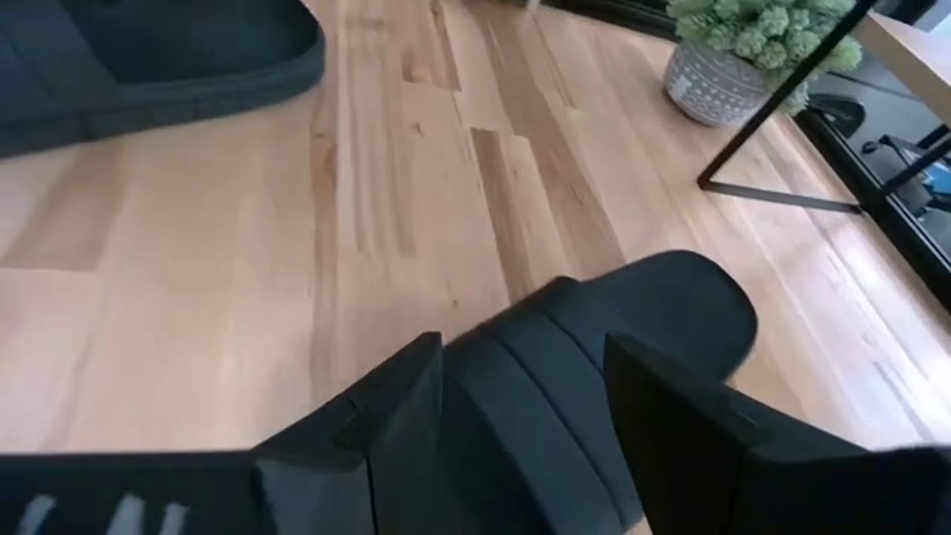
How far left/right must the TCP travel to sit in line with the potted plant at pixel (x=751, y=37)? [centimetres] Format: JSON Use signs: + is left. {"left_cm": -19}
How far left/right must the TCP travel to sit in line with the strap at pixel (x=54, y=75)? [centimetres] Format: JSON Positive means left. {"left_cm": 19}
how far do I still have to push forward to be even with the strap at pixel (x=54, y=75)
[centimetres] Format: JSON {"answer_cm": 11}
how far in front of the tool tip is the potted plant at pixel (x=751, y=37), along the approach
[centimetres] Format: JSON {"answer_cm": 31}
